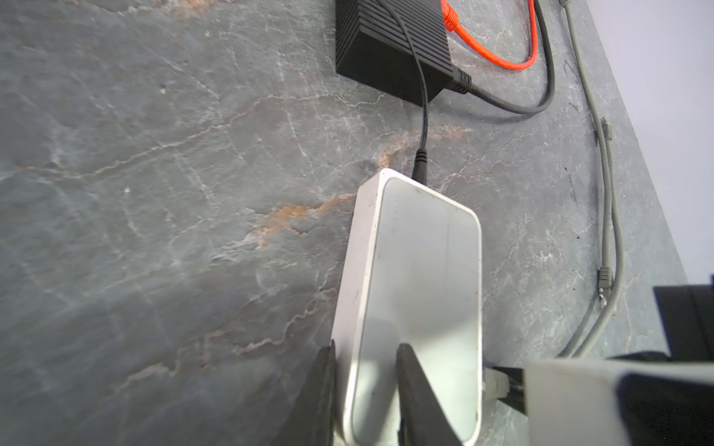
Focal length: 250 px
Question: State the lateral offset of the white network switch seen at (421, 270) with respect to the gripper tips. In millimeters, please.
Answer: 27 millimeters to the right.

Question: The white network switch seen at (421, 270): how far above or below the gripper axis, as the wrist camera sees it in millimeters?
Answer: 21 millimeters up.

Question: How far ahead along the tool axis is the white network switch seen at (421, 270) from the TCP in millimeters?
Answer: 26 millimeters.

